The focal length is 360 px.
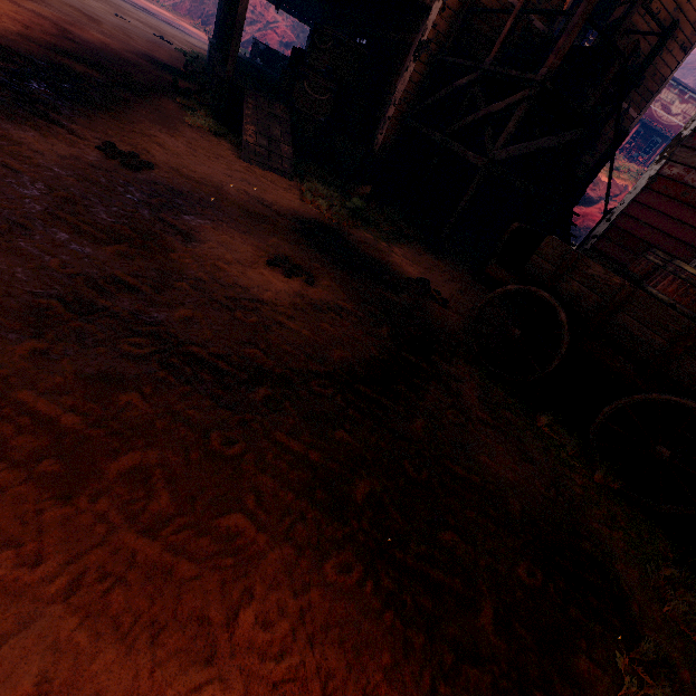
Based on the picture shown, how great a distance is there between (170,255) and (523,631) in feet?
13.3

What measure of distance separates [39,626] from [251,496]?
94cm

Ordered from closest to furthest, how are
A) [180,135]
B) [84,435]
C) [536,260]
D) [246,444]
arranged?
[84,435]
[246,444]
[536,260]
[180,135]

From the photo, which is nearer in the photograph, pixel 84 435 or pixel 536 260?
pixel 84 435

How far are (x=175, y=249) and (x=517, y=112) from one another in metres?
6.35

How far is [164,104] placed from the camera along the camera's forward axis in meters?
7.90

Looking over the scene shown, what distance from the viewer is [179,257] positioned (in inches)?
141

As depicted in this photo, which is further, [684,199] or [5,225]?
[684,199]

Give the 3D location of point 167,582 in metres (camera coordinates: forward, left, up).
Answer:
(1.55, 0.79, -1.03)

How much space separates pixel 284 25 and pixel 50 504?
53.8 meters

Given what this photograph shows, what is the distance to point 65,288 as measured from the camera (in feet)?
8.60

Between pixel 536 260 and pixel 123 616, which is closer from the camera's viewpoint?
pixel 123 616

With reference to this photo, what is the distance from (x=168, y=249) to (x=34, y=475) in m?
2.53

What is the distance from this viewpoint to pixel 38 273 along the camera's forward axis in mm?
2628

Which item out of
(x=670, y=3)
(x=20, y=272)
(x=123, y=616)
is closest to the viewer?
(x=123, y=616)

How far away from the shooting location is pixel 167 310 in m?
2.92

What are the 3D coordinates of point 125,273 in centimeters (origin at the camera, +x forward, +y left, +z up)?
(303, 188, 63)

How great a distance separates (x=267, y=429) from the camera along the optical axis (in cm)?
242

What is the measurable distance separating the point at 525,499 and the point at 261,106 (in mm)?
9101

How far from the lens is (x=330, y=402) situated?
9.49ft

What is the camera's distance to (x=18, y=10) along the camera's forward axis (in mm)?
8798

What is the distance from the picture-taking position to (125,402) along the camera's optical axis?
6.99 ft

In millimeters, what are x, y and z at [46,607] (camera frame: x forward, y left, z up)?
(1354, 1151, -989)
